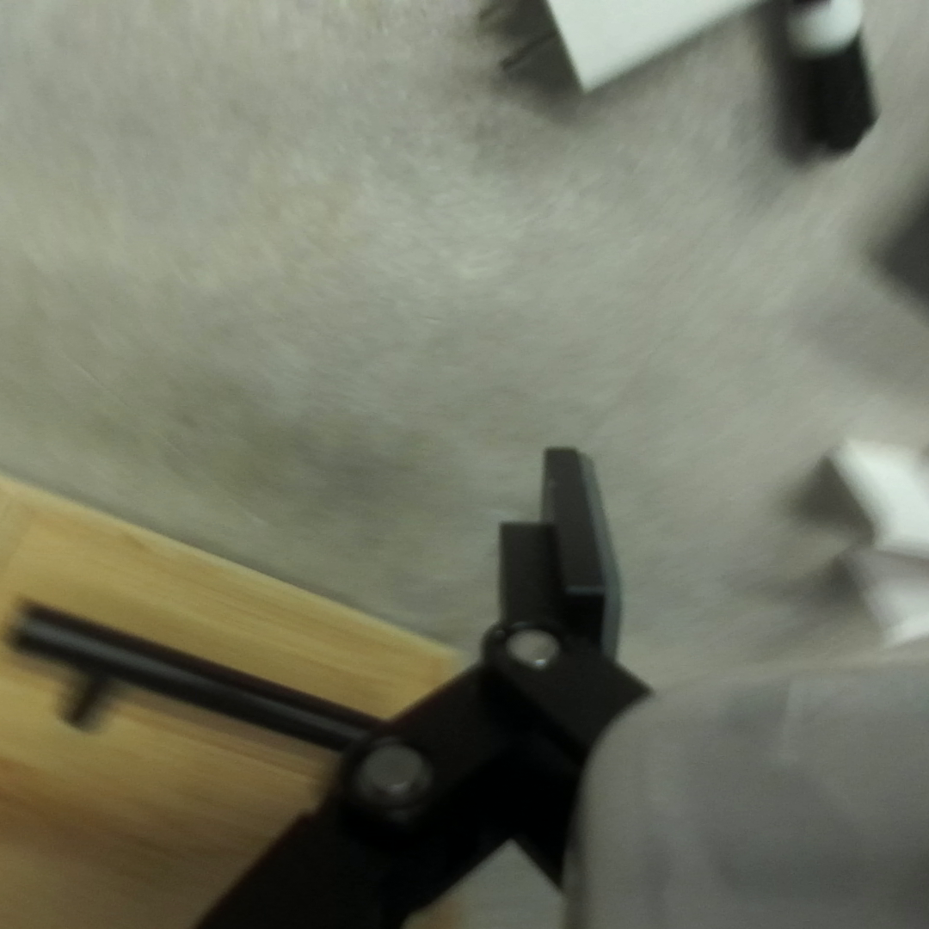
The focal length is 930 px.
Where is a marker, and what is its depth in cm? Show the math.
Position in the image: (841, 91)
Edge pixels: (801, 77), (867, 69)
Span in pixels = √((867 - 801)² + (77 - 69)²) = 66 px
Actual span ≈ 1.6 cm
Distance = focal length · actual span / span in pixels = 930 · 1.6 / 66 = 22.5 cm
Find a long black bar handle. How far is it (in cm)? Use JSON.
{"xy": [113, 656], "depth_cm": 22.9}
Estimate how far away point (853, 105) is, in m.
0.23
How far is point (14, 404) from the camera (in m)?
0.29
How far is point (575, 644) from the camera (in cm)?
11.3
